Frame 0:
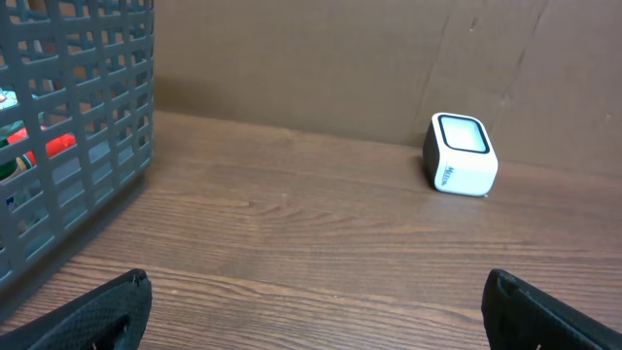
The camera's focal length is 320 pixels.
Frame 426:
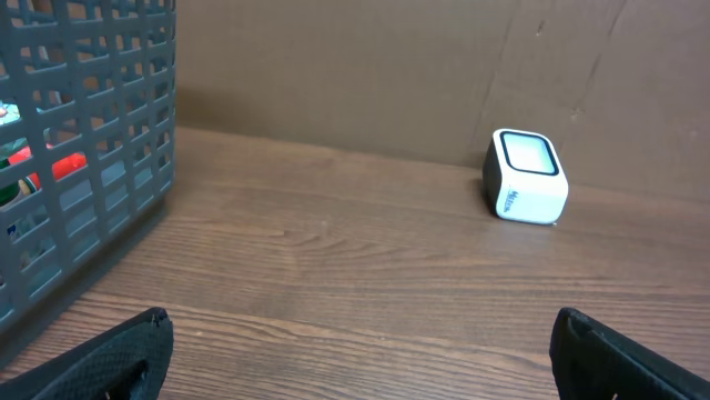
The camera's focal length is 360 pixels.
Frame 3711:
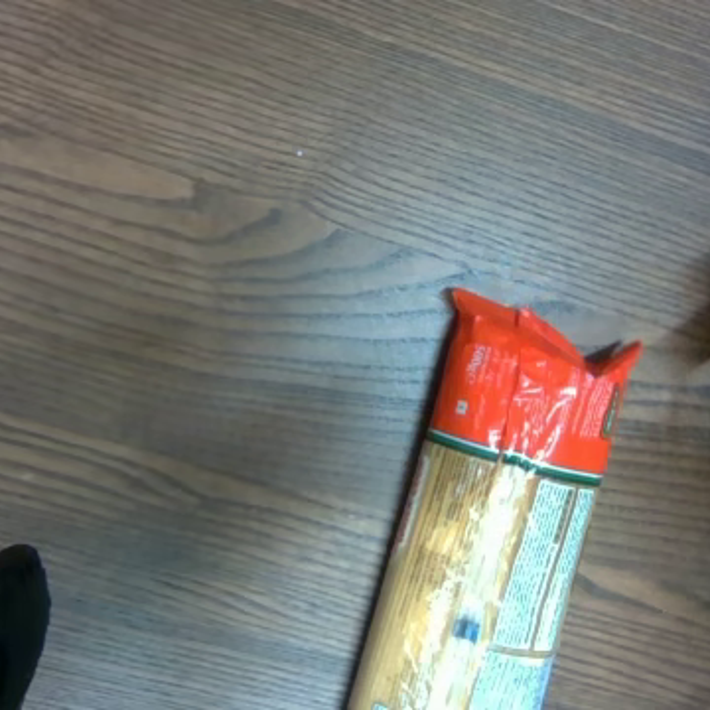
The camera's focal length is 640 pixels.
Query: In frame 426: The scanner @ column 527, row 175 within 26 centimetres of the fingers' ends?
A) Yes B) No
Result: B) No
